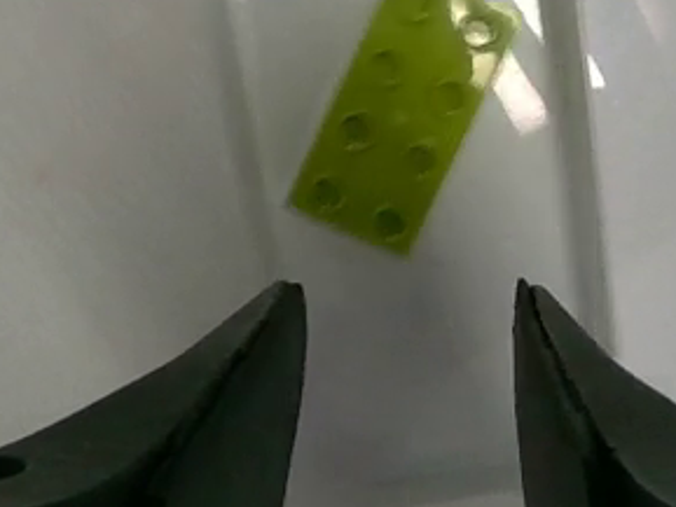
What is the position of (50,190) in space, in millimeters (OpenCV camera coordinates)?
(-71, -16, 239)

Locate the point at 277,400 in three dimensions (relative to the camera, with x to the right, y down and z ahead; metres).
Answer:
(-0.008, 0.020, 0.126)

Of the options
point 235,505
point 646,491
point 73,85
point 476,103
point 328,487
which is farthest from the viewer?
point 328,487

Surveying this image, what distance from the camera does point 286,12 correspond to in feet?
0.732

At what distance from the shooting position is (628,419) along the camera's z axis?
0.290 ft

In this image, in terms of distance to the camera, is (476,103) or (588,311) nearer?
(476,103)

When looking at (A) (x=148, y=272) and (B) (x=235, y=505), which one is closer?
(B) (x=235, y=505)

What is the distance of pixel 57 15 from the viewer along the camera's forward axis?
22.7 centimetres

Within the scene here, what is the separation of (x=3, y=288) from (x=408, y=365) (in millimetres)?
106

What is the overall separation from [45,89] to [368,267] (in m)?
0.091

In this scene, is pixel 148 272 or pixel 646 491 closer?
pixel 646 491

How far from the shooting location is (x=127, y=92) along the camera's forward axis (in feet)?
0.759

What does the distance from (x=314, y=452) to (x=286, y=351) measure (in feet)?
0.418

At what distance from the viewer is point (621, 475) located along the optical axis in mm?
75

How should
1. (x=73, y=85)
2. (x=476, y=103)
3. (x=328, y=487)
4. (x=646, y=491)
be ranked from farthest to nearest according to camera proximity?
1. (x=328, y=487)
2. (x=73, y=85)
3. (x=476, y=103)
4. (x=646, y=491)

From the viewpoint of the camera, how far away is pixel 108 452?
84 mm

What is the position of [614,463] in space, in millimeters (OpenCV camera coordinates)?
(24, 18, 78)

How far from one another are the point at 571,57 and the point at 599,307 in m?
0.066

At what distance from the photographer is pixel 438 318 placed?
0.792 ft

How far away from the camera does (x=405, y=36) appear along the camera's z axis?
20.4 centimetres

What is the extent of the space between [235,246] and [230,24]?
0.056 m

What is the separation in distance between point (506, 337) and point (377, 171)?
0.204ft

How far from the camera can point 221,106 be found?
23.1 cm
